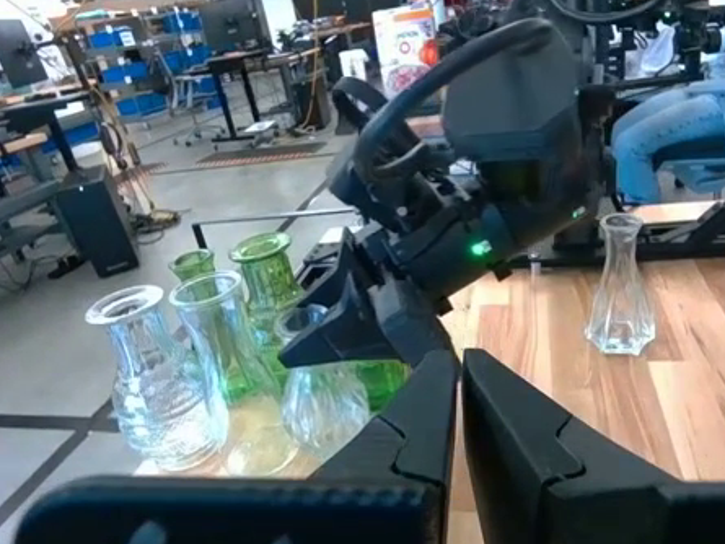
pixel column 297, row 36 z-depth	559.5 centimetres
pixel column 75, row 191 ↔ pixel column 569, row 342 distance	348.5 centimetres
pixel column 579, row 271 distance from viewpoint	64.7 centimetres
